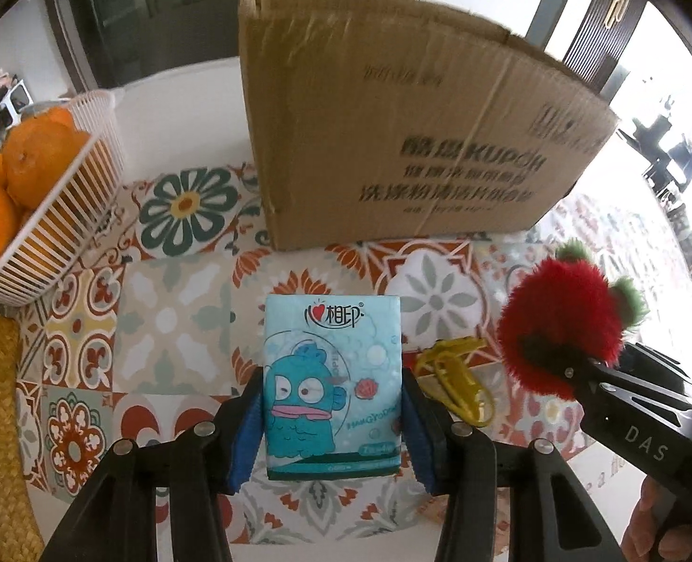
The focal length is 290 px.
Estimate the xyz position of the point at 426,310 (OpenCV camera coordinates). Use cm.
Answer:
(5.5, 1.9, 19.2)

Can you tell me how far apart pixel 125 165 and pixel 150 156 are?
0.098 feet

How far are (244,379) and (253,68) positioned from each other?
0.522ft

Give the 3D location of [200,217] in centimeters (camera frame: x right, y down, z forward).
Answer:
(-11.3, -5.1, 20.4)

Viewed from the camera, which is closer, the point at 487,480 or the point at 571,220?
the point at 487,480

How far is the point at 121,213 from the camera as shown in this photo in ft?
0.652

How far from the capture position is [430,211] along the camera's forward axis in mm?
180

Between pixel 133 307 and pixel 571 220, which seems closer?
pixel 133 307

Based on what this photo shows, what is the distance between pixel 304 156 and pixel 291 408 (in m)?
0.103

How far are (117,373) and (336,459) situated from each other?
16.4 centimetres

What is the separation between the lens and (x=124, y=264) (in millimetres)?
180

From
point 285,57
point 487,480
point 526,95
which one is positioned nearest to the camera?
point 487,480

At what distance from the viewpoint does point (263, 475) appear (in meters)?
0.136

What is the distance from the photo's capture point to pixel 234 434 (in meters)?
0.069

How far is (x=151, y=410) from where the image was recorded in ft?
0.462

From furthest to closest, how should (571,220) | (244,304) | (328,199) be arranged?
(571,220) → (244,304) → (328,199)

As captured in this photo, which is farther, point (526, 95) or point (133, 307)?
point (133, 307)

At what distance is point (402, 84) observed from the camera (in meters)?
0.092

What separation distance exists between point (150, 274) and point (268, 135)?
0.146m

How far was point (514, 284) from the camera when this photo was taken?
8.36 inches

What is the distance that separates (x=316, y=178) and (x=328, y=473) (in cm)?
12.7

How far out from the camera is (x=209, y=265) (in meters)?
0.188

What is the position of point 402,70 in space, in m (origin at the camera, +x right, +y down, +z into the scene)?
(0.022, -0.079, 0.086)
